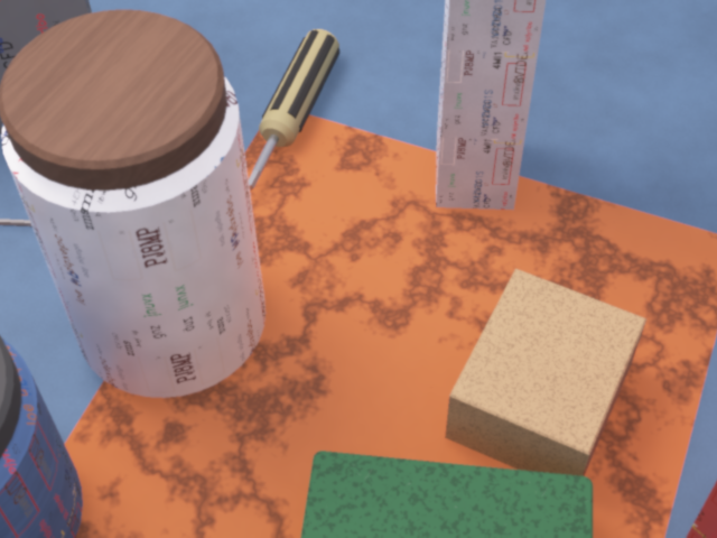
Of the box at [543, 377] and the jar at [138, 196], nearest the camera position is the jar.
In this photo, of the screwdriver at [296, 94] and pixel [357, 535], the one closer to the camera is pixel [357, 535].
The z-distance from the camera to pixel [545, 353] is 46.3 cm.
